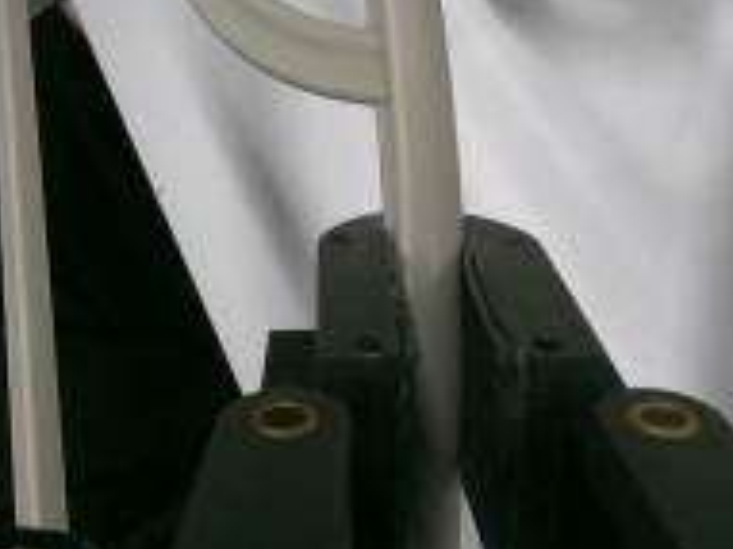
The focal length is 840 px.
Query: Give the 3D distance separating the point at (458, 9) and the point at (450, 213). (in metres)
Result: Somewhere around 0.128m.
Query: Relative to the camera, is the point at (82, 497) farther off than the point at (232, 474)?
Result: Yes.
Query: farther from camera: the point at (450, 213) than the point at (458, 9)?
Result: No.
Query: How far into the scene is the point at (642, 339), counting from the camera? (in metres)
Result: It's 0.180m away.
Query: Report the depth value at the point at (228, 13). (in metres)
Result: It's about 0.116m away.
